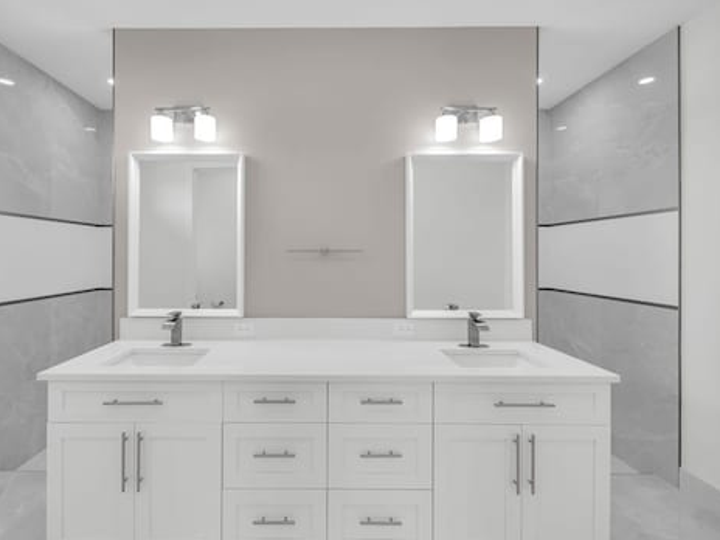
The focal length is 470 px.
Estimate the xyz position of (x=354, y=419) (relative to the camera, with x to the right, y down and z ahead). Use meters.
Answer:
(-0.03, 0.61, 1.97)

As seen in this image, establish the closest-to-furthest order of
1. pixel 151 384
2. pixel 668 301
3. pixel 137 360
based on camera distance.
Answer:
1. pixel 151 384
2. pixel 137 360
3. pixel 668 301

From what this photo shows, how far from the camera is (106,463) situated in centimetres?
187

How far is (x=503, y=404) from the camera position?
200cm

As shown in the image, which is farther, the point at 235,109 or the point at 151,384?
the point at 235,109

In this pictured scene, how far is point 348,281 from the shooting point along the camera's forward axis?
8.73ft

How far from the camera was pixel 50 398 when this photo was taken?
6.05ft

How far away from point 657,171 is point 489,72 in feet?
3.68

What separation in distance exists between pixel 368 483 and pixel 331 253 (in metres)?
1.19

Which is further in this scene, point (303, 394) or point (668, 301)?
point (668, 301)

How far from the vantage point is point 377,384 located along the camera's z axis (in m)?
1.98

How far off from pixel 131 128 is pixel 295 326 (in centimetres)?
146

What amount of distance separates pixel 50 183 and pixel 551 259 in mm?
3591

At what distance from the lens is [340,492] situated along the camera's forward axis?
6.42ft

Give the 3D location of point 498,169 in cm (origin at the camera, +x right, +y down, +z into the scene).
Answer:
(76, -56, 270)

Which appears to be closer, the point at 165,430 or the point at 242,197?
the point at 165,430

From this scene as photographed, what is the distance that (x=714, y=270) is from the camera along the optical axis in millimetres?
2562

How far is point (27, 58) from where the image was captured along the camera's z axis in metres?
2.73

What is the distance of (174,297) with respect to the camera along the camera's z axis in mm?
2585

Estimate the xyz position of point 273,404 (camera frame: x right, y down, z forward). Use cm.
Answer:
(-36, 55, 193)

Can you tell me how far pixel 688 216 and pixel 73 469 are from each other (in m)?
3.23

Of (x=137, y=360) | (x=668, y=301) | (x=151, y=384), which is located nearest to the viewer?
(x=151, y=384)

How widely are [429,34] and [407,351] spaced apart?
174cm
